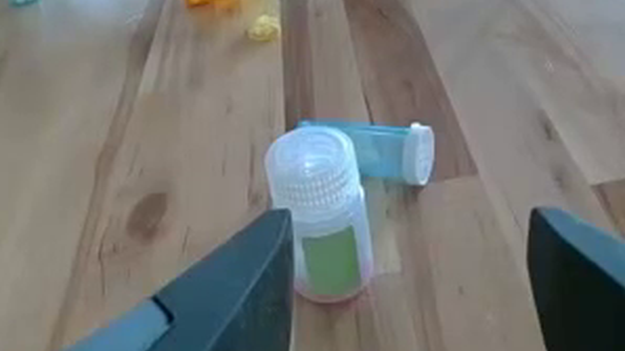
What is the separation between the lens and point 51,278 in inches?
11.74

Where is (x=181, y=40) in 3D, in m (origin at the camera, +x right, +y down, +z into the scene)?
(-0.087, -0.090, 0.455)

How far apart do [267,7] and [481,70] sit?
14.7 centimetres

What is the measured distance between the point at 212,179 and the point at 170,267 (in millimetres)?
57

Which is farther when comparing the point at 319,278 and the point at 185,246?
the point at 185,246

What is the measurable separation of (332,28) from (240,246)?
36.3 cm

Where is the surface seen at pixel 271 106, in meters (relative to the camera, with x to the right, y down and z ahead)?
(-0.022, -0.039, 0.376)

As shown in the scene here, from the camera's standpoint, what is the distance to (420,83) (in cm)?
37.2

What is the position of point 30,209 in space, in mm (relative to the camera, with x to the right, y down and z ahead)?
(-135, 16, 339)

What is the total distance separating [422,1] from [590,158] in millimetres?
192

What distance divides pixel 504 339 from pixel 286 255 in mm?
167

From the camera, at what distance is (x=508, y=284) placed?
0.839 feet

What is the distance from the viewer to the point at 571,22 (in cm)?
39.9

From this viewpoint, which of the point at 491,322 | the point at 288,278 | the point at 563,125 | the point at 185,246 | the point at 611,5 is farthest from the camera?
the point at 611,5

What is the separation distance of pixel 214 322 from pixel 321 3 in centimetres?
42.4

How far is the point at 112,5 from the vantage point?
520mm

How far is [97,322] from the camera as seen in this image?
0.275 m

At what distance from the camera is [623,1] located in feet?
1.347

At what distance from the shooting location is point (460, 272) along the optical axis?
0.866 ft

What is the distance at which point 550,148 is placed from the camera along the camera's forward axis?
31.2 centimetres

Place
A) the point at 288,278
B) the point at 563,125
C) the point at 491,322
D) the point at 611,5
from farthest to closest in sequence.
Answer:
the point at 611,5 > the point at 563,125 > the point at 491,322 > the point at 288,278

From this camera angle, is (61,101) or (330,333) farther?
(61,101)

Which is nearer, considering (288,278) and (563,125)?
(288,278)
